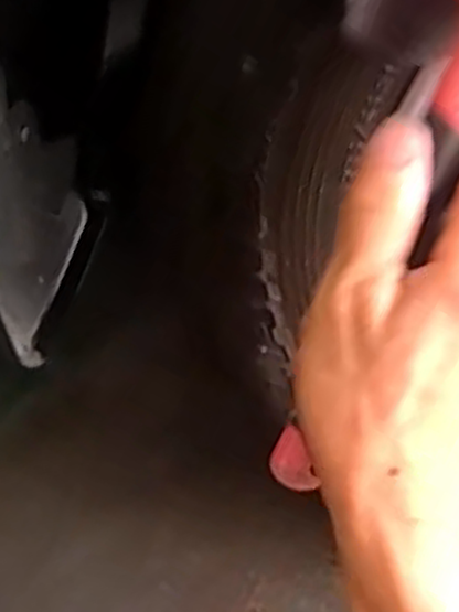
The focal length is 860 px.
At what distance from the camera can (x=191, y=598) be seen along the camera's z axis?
64.0 centimetres

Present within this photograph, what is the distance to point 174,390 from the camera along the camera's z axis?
2.425 feet

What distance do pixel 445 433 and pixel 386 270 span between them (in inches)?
2.24

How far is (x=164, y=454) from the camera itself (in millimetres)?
710

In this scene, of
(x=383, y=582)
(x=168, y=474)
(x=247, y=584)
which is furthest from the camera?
(x=168, y=474)

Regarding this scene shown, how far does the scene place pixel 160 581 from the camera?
65.3 cm

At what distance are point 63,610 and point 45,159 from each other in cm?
33.1

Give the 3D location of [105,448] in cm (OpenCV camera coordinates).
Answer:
(-10.2, 11.8, 73.6)

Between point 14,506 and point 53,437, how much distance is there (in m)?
0.07

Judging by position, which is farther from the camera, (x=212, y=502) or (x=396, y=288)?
(x=212, y=502)

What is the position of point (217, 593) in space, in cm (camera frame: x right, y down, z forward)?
(-0.7, 20.7, 63.5)

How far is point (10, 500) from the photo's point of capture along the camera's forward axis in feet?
2.37

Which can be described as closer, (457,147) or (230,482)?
(457,147)

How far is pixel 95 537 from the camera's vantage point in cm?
68.8

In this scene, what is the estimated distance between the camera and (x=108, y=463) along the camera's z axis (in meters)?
0.73

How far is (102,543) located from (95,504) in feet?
0.11

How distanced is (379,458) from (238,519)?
406 mm

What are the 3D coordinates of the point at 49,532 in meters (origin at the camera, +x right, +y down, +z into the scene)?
(-0.139, 0.175, 0.699)

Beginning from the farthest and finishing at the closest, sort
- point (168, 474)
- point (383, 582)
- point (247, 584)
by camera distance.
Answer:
point (168, 474)
point (247, 584)
point (383, 582)

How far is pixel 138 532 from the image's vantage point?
681mm

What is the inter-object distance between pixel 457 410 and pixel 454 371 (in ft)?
0.06

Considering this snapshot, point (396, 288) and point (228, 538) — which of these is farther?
point (228, 538)

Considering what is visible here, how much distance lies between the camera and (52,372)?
0.80m
